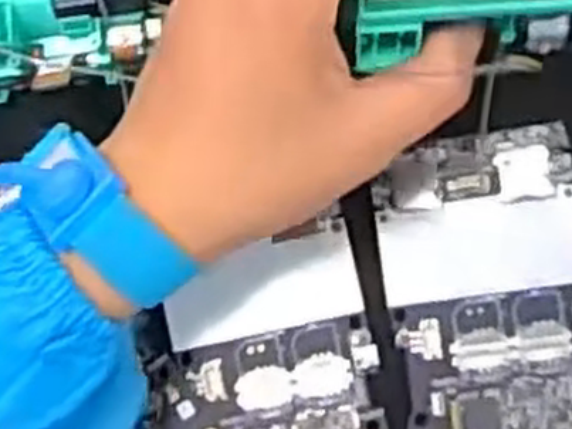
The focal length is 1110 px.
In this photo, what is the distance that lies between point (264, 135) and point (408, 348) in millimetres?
109

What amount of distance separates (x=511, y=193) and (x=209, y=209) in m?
0.12

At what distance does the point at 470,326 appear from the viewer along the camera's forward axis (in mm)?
372

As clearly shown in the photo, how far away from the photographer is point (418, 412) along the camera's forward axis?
370 millimetres

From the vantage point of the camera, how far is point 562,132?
37.9cm

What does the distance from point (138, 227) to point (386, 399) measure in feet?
0.38

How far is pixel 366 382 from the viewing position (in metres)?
0.37

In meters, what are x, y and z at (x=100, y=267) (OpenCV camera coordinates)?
(-0.051, 0.015, 0.303)

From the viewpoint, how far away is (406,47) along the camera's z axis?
321 millimetres

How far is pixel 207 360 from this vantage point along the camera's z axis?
14.82 inches

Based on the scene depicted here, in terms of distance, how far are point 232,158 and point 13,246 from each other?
0.07 metres

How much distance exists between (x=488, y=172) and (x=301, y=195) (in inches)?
3.70

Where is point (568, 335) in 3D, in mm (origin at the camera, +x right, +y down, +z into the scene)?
(92, 40, 370)

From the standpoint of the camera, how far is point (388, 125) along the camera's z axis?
310 mm

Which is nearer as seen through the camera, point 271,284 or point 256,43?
point 256,43

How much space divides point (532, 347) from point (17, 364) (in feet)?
0.56

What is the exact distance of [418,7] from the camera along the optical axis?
0.31 m

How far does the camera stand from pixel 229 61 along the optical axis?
0.950 ft

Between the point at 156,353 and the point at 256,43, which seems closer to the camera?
the point at 256,43

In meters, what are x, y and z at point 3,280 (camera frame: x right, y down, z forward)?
(-0.077, 0.018, 0.296)
